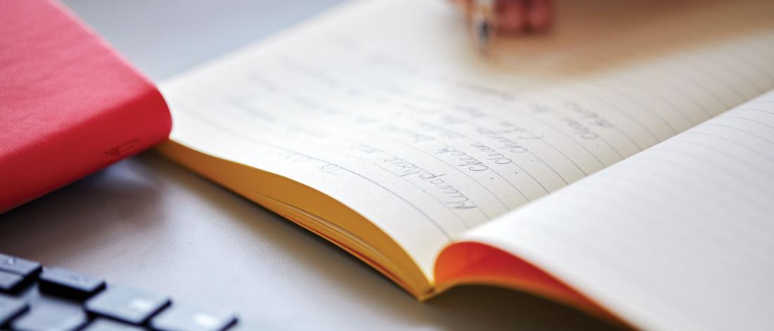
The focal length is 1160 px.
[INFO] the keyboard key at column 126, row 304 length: 1.7 centimetres
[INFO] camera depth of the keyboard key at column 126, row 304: 24.3 centimetres
